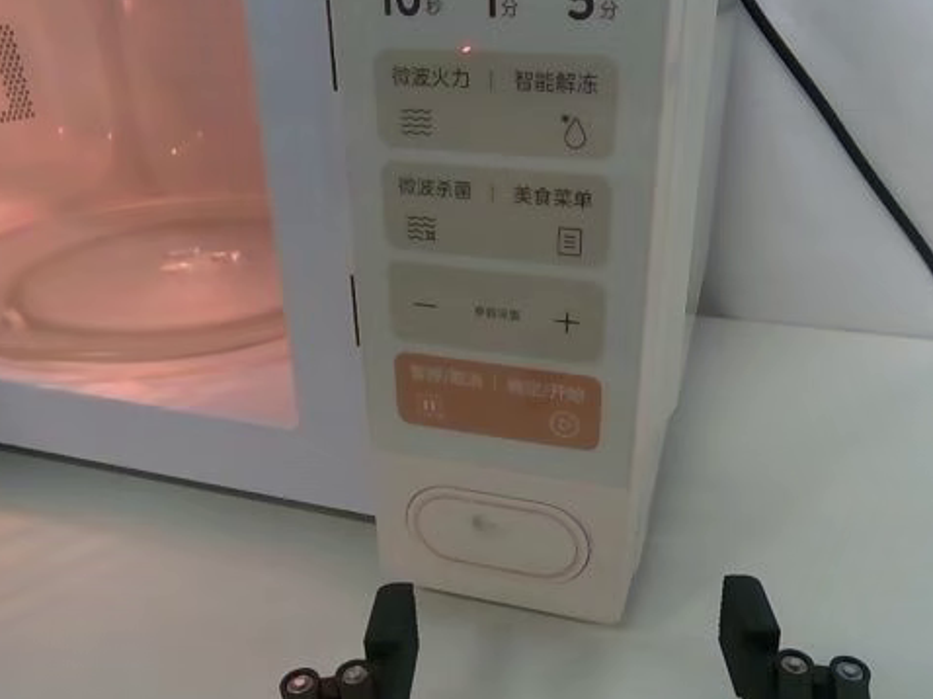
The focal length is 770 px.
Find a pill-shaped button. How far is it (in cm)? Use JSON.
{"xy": [494, 535], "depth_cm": 23.4}
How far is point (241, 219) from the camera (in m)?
0.503
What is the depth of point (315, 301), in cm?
21.5
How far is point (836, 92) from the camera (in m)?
0.422
